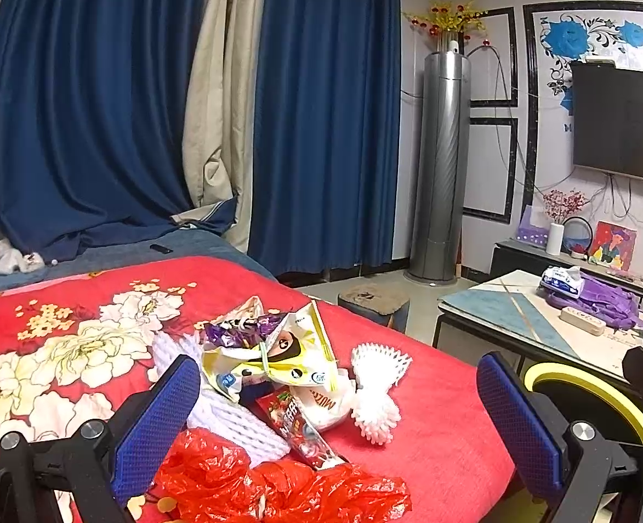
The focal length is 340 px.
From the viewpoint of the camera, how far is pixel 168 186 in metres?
1.598

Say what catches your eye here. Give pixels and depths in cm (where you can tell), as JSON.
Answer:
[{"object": "crumpled red plastic bag", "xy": [278, 494], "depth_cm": 15.5}, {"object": "red flowered blanket", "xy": [32, 358]}, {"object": "yellow snack wrapper", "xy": [278, 358], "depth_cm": 26.7}, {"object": "small red wrapper", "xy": [295, 426], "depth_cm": 23.3}]

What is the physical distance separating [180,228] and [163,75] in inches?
32.21

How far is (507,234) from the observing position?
226.6 cm

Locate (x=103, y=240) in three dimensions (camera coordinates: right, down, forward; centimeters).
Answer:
(-98.2, -9.8, 129.4)

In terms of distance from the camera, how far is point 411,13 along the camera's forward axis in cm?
217.6

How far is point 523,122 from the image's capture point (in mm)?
2001

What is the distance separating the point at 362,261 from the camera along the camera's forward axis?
249.2 centimetres

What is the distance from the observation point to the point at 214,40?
1.451 metres

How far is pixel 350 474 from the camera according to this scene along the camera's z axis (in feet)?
0.571

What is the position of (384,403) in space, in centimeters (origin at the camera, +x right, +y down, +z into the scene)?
(5.0, 11.4, 25.1)

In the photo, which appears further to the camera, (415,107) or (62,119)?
(415,107)

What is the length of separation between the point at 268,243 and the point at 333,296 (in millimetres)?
529

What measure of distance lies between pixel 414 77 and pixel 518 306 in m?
2.137

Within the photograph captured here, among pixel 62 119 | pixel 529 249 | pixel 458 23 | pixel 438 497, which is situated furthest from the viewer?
pixel 458 23

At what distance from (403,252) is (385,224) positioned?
1.263 ft

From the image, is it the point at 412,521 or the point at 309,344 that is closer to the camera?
the point at 412,521

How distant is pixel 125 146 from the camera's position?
1432 millimetres
